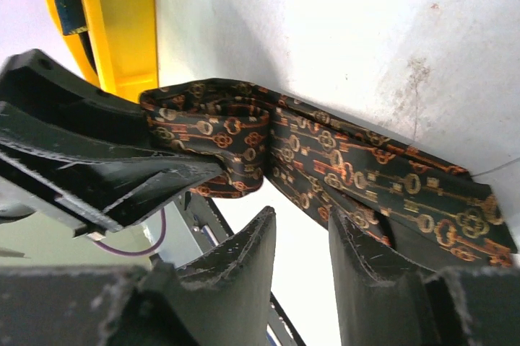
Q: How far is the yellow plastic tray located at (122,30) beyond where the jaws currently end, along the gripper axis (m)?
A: 0.211
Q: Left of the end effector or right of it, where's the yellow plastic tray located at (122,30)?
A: left
